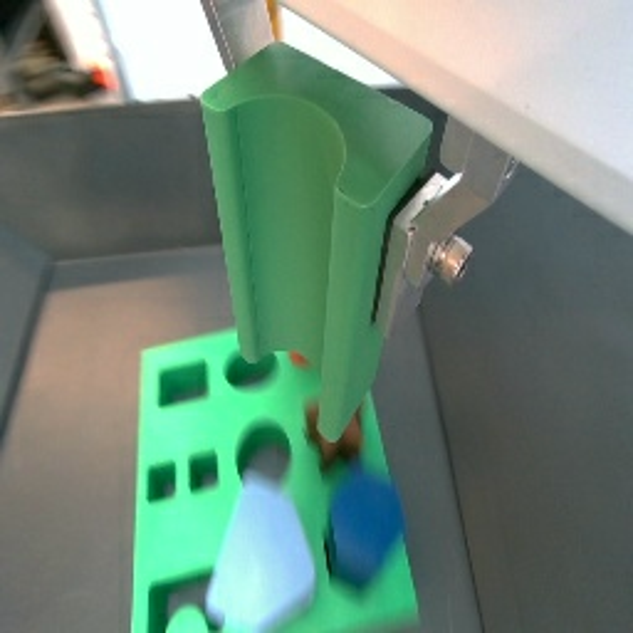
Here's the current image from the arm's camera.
less depth (pixel (273,233) vs pixel (243,574)) - pixel (273,233)
depth at pixel (471,594) - 0.355 m
pixel (545,471)–pixel (273,233) distance - 0.310 m
pixel (58,45) ↔ pixel (270,515) distance - 0.482 m
depth of pixel (58,45) - 0.454 m
